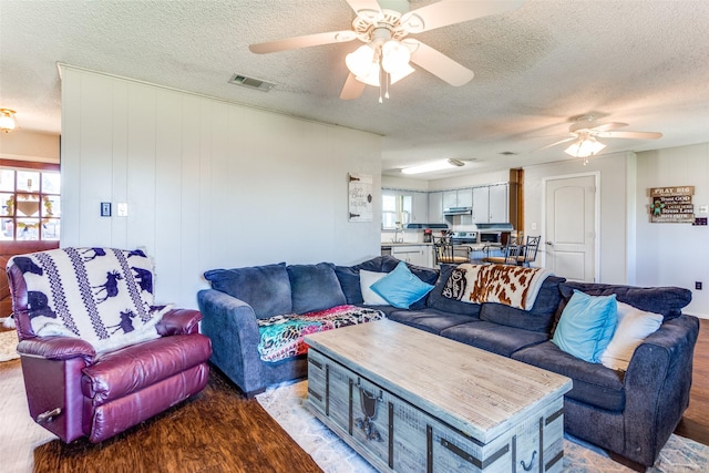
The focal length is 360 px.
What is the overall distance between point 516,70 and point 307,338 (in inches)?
97.8

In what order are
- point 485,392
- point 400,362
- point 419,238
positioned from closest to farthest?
point 485,392, point 400,362, point 419,238

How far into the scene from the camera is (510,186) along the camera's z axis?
6871 mm

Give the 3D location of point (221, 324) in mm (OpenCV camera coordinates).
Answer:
(-1025, 672, 2740)

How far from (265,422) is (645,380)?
6.81 ft

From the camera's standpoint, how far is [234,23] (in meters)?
2.10

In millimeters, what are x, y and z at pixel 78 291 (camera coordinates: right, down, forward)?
(-1829, 366, 2361)

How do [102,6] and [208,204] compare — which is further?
[208,204]

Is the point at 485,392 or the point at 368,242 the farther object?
the point at 368,242

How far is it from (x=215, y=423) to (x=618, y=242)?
5882 millimetres

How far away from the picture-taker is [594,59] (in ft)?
8.23

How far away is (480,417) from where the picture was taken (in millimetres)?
1314

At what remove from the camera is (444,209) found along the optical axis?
26.5 feet

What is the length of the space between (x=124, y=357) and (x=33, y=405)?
0.60m

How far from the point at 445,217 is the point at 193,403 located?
22.1 feet

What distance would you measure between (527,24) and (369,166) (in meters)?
2.57

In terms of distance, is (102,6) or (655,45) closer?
(102,6)

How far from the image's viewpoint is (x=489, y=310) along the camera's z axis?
2961mm

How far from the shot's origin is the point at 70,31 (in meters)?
2.19

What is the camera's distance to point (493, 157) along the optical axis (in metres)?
5.98

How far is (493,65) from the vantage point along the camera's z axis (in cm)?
263

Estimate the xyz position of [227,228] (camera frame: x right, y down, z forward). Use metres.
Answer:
(-1.21, -0.07, 3.42)

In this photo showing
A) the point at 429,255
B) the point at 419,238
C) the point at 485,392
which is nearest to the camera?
the point at 485,392
